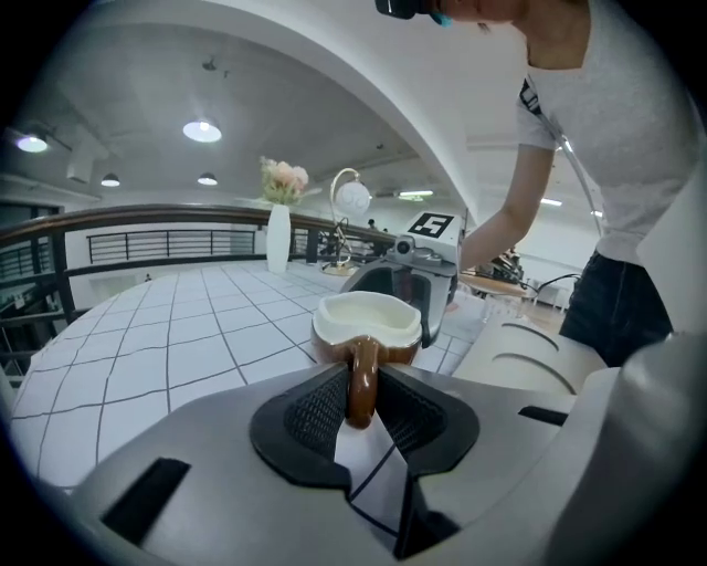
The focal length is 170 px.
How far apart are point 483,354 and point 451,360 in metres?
0.061

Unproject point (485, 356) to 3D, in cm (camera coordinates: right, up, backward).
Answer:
(11.7, -6.9, -12.2)

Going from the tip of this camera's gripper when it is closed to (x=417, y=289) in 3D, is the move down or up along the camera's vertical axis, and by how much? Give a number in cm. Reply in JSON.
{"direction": "up", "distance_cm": 4.3}

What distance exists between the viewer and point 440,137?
164.9 centimetres

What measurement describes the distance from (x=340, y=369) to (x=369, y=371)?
0.018m

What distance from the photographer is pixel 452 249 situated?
6.90 inches

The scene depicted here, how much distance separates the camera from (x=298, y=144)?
3.322 metres

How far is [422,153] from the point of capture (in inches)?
66.04

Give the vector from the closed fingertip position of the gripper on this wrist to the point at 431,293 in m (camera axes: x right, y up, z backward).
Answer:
(0.067, 0.041, -0.050)

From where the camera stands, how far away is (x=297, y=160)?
13.677 ft

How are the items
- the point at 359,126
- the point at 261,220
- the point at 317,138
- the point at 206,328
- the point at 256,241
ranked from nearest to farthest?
the point at 206,328
the point at 261,220
the point at 359,126
the point at 317,138
the point at 256,241

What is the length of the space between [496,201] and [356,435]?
574.2cm

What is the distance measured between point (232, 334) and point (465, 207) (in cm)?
432.5

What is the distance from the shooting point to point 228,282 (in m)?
0.334

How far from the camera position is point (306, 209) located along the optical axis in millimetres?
5964

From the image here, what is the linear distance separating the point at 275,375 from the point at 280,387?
0.282 feet

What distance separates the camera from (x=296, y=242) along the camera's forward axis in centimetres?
612.2

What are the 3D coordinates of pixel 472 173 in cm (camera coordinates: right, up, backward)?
(266.1, 250.1, -298.3)

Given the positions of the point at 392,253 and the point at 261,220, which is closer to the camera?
the point at 392,253

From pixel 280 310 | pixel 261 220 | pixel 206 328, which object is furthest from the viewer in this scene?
pixel 261 220

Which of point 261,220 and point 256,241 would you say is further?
point 256,241

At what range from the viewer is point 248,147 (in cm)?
317.2

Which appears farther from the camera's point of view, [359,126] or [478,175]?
[478,175]

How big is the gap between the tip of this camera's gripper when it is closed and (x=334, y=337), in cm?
2.8

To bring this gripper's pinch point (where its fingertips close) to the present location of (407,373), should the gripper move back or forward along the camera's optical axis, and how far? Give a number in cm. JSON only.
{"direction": "back", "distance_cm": 2.6}

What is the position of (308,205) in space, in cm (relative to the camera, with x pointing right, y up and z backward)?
(-185.3, 292.2, -592.8)

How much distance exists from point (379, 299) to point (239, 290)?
30.7 centimetres
